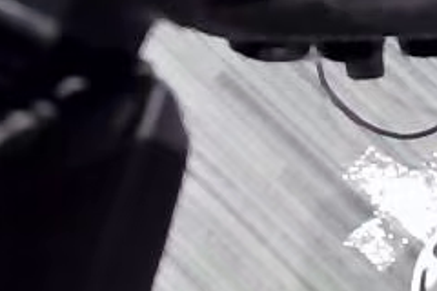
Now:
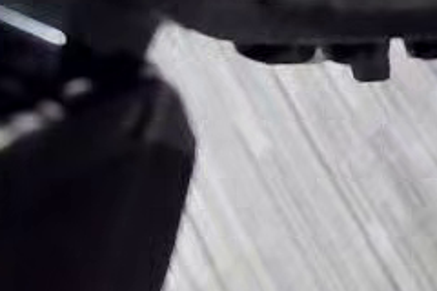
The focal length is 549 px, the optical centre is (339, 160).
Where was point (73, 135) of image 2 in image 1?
on the gripper
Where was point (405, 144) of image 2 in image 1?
out of view
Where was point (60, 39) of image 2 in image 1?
moved
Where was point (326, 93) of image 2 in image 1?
hidden
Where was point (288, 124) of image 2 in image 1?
out of view
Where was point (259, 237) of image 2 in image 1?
out of view
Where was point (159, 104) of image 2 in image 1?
on the gripper
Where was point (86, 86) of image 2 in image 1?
on the gripper
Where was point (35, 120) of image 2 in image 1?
on the gripper
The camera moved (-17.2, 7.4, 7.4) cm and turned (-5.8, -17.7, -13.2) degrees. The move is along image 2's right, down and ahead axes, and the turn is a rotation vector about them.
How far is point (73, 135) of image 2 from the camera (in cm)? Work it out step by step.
Same point in image 1: it moves with the camera, so can't triangulate
Estimated depth: about 5.7 cm
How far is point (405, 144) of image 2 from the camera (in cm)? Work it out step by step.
Same point in image 1: out of view, so can't triangulate
Estimated depth: about 73.9 cm
